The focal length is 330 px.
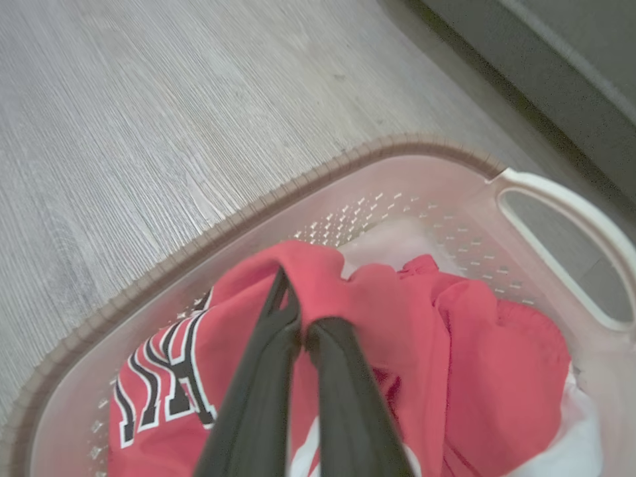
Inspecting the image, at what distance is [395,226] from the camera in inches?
10.09

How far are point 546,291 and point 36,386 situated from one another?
10.75 inches

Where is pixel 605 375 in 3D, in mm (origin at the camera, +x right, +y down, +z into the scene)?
(167, 80, 184)

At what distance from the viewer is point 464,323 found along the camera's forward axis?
0.607 ft

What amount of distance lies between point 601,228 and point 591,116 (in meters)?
0.195

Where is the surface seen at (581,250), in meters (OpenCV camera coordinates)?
(0.285, 0.013, 0.348)

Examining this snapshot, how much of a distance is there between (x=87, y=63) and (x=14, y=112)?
3.80 inches

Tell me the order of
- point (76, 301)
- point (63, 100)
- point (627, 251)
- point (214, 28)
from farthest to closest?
point (214, 28) → point (63, 100) → point (76, 301) → point (627, 251)

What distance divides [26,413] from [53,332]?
190 millimetres

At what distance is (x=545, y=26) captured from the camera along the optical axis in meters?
0.258

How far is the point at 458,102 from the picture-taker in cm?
38.6

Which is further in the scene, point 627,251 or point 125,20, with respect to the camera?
point 125,20

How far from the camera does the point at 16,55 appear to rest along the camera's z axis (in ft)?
1.163

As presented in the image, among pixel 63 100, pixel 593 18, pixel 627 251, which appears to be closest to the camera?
pixel 627 251

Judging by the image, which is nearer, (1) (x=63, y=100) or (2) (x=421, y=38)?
(1) (x=63, y=100)

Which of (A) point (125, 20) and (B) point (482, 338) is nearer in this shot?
(B) point (482, 338)

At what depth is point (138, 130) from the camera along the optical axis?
342 mm

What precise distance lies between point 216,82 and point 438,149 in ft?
0.953

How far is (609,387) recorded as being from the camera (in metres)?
0.182

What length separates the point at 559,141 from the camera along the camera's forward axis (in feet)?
1.247

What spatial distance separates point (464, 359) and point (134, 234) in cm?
30.0

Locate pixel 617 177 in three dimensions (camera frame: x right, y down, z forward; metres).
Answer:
(0.293, -0.060, 0.308)

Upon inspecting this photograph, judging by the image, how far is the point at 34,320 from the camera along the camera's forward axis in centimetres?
28.5
